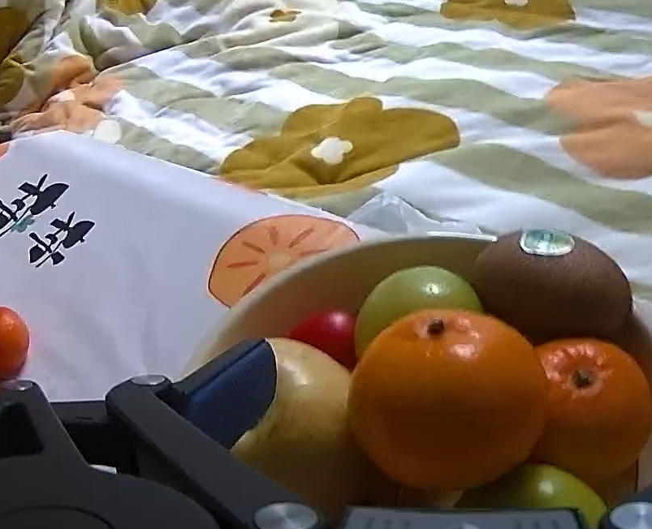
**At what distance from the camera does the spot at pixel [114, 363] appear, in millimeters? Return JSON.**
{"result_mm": 301}

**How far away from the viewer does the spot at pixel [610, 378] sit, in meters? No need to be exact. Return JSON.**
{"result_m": 0.19}

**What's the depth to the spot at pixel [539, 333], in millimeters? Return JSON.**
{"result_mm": 215}

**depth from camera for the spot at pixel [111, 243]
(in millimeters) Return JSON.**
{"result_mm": 376}

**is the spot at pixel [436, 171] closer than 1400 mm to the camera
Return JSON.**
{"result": true}

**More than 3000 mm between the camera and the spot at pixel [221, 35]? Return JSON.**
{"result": false}

